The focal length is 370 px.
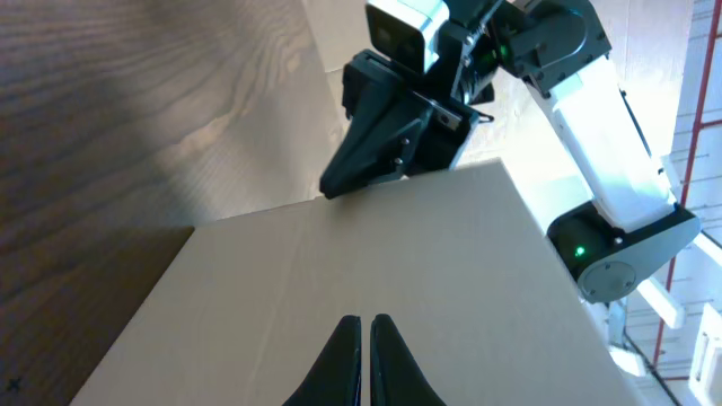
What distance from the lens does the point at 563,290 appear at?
0.134 m

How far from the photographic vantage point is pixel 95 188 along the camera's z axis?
21.3 centimetres

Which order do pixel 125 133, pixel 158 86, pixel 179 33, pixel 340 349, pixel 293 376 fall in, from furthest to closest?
1. pixel 179 33
2. pixel 158 86
3. pixel 125 133
4. pixel 293 376
5. pixel 340 349

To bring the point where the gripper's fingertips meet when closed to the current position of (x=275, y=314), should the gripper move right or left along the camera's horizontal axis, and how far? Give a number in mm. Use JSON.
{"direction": "left", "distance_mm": 42}

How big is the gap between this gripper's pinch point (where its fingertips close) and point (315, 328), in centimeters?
7.4

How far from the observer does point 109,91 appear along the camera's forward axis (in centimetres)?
23.8

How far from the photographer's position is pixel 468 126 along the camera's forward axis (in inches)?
9.65

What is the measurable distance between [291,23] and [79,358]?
65.1cm

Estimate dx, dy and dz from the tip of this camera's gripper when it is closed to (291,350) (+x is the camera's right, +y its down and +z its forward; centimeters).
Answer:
(-3.0, 2.9, 6.2)

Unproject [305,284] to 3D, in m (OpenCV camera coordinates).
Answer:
(-0.030, 0.042, 0.191)

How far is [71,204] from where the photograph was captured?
0.644ft

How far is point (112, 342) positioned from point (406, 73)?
24.1 centimetres

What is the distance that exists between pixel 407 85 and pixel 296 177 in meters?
0.320

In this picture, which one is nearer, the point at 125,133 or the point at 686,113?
the point at 125,133

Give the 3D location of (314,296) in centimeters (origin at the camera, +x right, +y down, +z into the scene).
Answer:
(-2.4, 4.6, 18.1)

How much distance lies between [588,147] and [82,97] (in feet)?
1.289

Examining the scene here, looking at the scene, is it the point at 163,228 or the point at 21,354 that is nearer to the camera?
the point at 21,354

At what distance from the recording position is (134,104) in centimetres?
25.6

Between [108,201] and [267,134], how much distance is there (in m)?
0.272

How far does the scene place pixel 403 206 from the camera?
22.1cm

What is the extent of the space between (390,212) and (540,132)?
2.795 feet

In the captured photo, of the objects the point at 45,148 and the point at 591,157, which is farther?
the point at 591,157

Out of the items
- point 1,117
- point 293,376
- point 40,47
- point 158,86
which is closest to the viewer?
point 293,376

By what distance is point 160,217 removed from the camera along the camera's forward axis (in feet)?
0.850

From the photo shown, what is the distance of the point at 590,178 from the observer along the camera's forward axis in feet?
1.170

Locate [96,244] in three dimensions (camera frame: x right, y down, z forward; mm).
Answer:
(-151, 23, 205)

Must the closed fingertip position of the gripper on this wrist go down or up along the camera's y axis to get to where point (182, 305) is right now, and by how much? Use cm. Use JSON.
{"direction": "down", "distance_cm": 2.5}
